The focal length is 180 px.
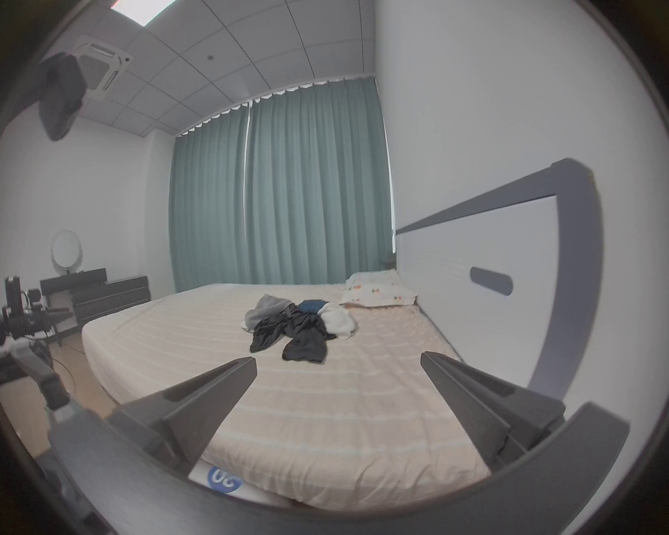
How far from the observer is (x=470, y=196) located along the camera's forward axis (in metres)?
0.372

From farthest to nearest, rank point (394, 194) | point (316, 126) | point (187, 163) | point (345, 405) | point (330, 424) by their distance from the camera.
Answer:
1. point (187, 163)
2. point (316, 126)
3. point (394, 194)
4. point (345, 405)
5. point (330, 424)

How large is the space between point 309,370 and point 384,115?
2.228 metres

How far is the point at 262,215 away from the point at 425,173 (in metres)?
1.805

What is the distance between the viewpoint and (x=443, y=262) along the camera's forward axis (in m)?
0.578

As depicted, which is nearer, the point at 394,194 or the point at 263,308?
the point at 263,308

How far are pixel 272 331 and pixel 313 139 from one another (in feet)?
6.655

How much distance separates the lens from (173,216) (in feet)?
7.295

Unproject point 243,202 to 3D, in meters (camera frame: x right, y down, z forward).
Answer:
(-1.109, -0.798, 1.995)

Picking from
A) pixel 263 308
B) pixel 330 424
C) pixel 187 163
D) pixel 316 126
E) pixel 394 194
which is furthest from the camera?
pixel 187 163

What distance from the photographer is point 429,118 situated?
0.519m

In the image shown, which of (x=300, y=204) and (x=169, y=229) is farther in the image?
(x=169, y=229)

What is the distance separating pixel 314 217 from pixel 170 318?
5.162ft

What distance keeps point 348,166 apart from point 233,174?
4.771 feet

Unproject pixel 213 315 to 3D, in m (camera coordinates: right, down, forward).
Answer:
(-0.699, 0.276, 0.913)

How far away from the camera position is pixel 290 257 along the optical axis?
2.000 m

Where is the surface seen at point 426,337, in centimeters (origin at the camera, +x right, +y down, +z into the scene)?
(33.9, 25.4, 59.0)

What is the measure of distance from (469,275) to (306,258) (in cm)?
170.5

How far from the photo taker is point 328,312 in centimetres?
70.3

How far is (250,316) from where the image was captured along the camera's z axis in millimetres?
714

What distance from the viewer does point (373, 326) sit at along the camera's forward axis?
0.739m

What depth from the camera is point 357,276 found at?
1.413 metres

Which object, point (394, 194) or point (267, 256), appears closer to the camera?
point (394, 194)
